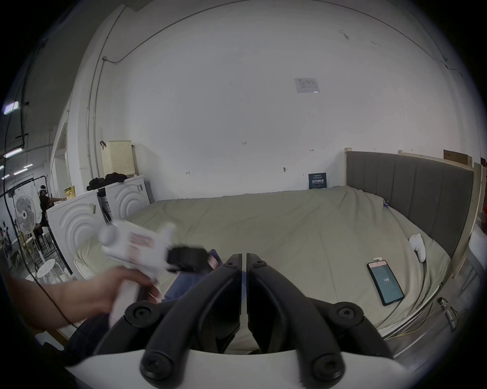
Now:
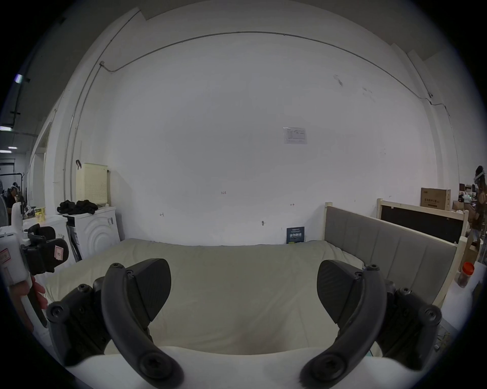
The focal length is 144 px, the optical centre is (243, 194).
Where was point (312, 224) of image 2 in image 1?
[333, 170]
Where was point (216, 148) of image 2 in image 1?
[232, 103]
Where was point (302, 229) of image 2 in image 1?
[324, 175]
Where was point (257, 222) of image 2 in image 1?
[278, 169]
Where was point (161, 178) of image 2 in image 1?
[184, 140]
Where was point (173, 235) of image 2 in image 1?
[200, 191]
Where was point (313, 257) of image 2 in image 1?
[335, 195]
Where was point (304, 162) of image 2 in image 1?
[319, 109]
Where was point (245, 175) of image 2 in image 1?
[263, 125]
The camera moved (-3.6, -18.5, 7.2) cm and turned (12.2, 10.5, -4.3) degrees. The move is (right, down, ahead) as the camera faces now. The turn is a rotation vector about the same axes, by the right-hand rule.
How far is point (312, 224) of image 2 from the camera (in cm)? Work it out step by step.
In image 1: (333, 170)
Lens distortion: too large to triangulate
Estimated depth ~ 125.2 cm
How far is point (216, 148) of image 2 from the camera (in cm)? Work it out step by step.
In image 1: (232, 103)
Lens distortion: too large to triangulate
Estimated depth ~ 123.1 cm
